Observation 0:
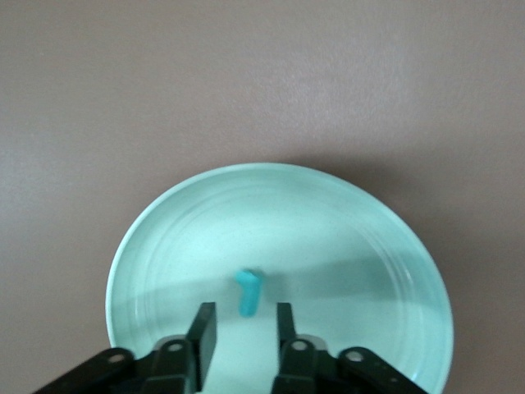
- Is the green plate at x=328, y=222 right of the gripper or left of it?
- right
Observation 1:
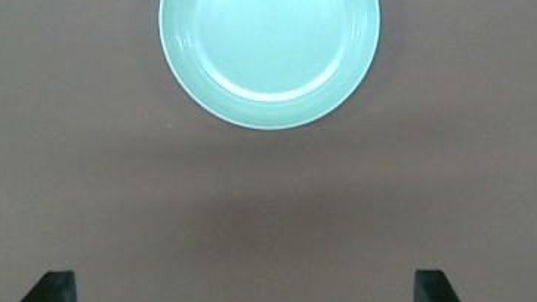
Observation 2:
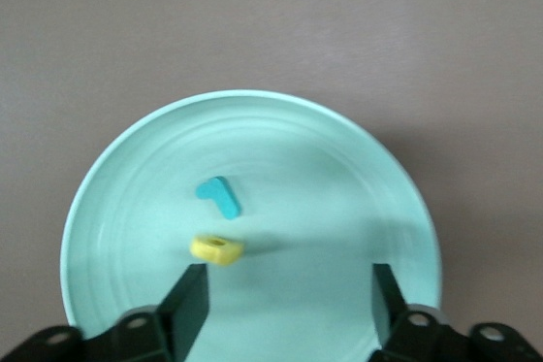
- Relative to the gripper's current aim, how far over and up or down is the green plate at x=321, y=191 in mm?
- 15 mm to the right; 29 mm up
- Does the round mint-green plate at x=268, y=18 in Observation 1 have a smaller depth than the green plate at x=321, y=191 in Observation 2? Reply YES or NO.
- NO
